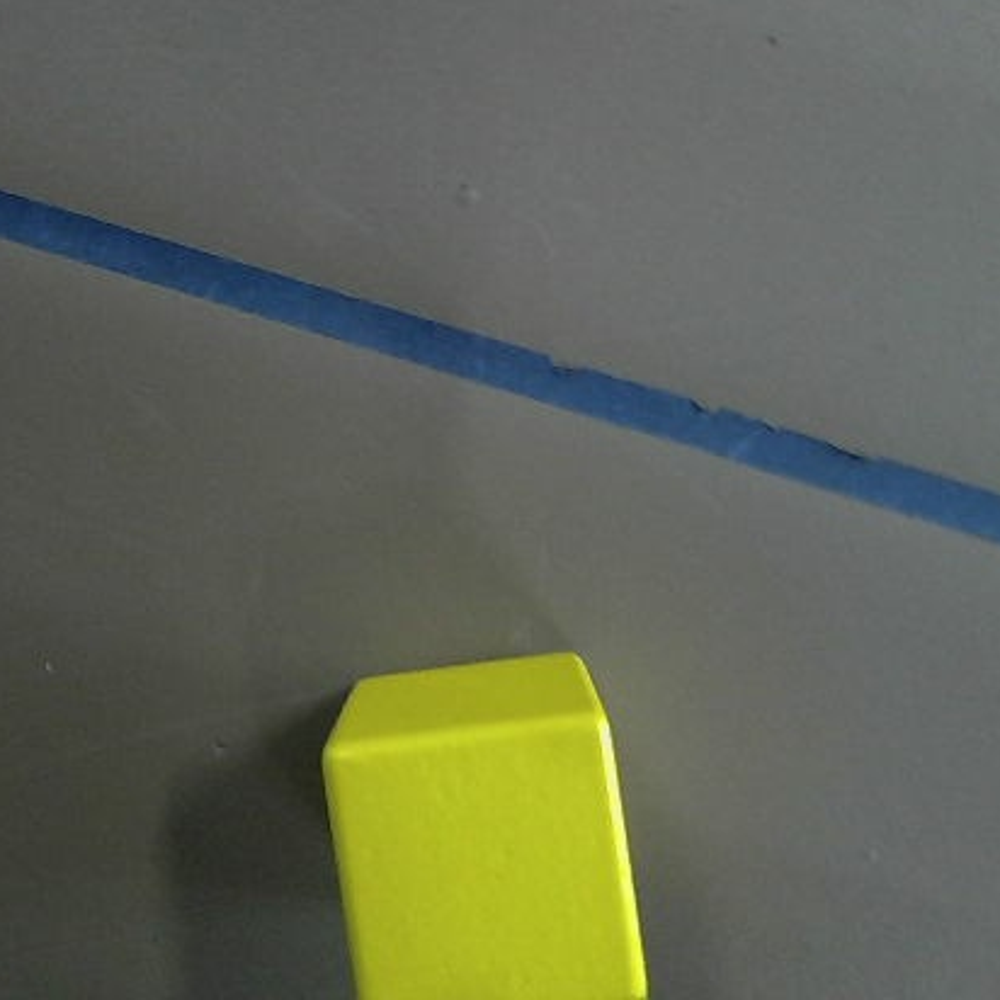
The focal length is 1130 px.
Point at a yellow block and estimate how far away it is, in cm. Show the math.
Pixel: (481, 853)
Endpoints: (337, 862), (623, 821)
Size in pixels = sqrt((623 - 337)^2 + (862 - 821)^2) = 289 px
Physical size: about 4.9 cm
Distance = focal length * physical size / size in pixels = 1130 * 4.9 / 289 = 19.2 cm
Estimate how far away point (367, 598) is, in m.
0.24
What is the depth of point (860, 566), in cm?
23.7
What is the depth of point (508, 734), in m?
0.19
